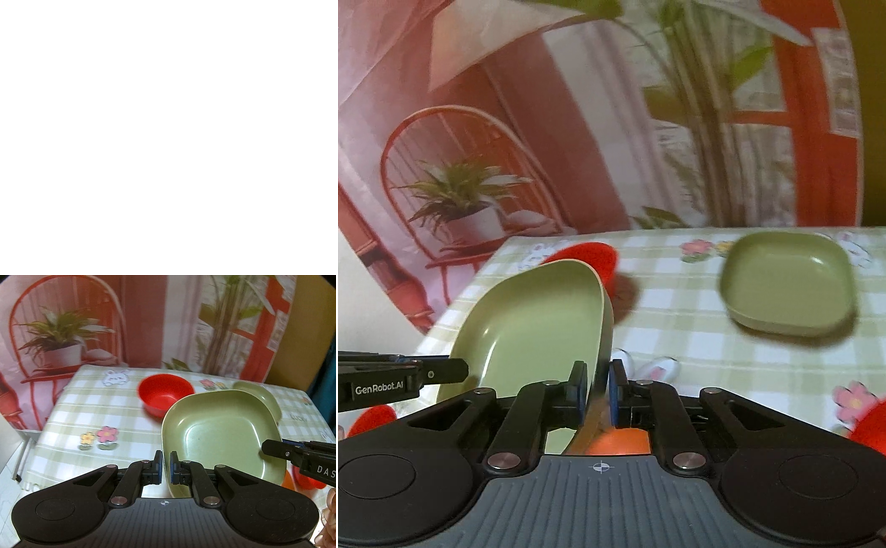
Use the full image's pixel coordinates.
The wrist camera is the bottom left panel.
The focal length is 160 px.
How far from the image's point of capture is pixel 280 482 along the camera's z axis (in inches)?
5.28

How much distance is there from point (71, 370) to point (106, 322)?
0.231 m

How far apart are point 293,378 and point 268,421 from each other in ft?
1.863

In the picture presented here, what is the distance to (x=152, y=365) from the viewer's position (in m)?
0.511

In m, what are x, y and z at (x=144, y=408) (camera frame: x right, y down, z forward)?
(-0.047, -0.019, 0.347)

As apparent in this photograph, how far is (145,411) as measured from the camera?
13.46 inches

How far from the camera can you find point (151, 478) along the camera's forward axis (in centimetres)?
9.8

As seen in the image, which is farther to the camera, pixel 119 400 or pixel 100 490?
pixel 119 400

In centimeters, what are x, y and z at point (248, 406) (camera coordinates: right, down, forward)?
(11.2, -1.3, 19.2)

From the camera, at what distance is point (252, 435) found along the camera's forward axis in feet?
0.604

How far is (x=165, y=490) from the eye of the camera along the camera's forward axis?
0.230 metres

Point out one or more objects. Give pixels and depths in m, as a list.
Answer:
- red bowl (166, 393): 0.371 m
- printed backdrop (63, 327): 0.339 m
- tabletop (84, 409): 0.328 m

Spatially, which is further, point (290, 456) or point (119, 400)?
point (119, 400)

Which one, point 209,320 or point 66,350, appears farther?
point 66,350

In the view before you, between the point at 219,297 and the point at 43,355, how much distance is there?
582 millimetres

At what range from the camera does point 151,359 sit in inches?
19.32

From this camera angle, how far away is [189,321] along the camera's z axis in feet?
1.256

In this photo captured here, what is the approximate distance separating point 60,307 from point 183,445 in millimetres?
470
